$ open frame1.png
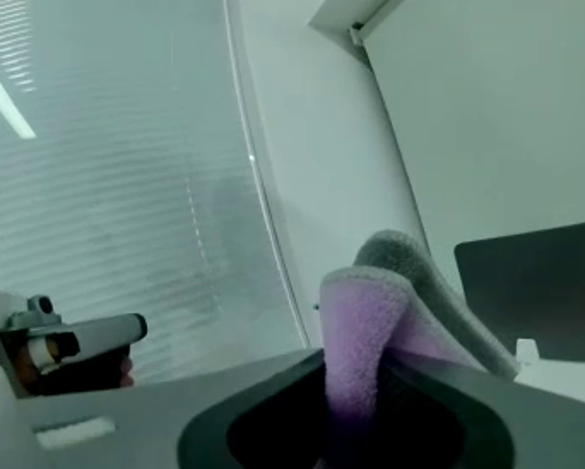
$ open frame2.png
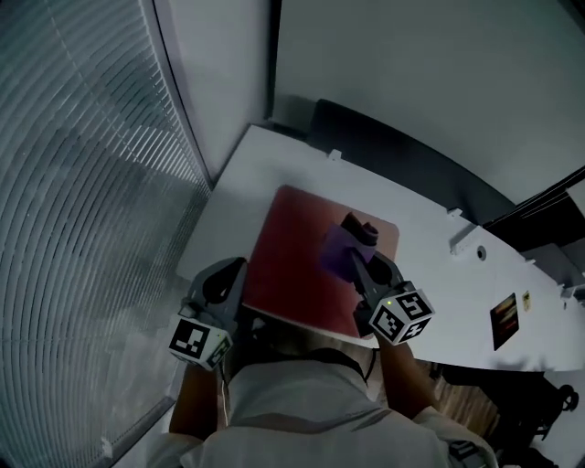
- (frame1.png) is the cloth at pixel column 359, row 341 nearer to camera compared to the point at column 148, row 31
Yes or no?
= Yes.
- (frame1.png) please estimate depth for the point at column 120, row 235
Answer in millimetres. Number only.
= 491
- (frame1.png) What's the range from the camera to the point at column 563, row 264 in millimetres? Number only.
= 248
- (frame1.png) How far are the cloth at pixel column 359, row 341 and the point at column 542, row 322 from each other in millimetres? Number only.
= 444
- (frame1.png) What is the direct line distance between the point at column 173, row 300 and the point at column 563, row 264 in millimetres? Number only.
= 686
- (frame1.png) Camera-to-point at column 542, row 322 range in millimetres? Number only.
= 287
